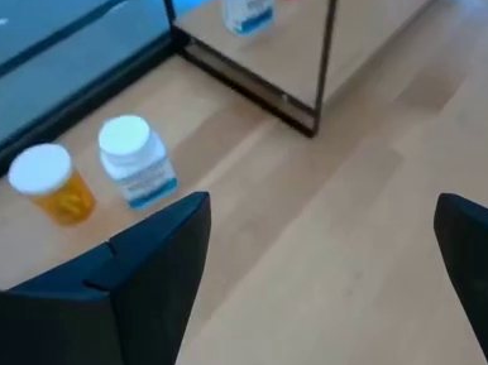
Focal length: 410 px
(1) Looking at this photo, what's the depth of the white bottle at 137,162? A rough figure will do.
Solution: roughly 32 cm
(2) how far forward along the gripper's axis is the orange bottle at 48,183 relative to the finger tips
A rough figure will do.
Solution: roughly 18 cm
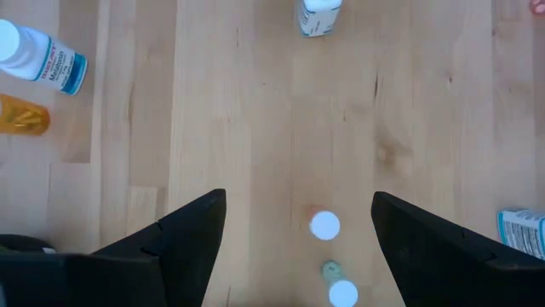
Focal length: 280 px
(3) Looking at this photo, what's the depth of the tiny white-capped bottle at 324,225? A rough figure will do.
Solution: roughly 25 cm
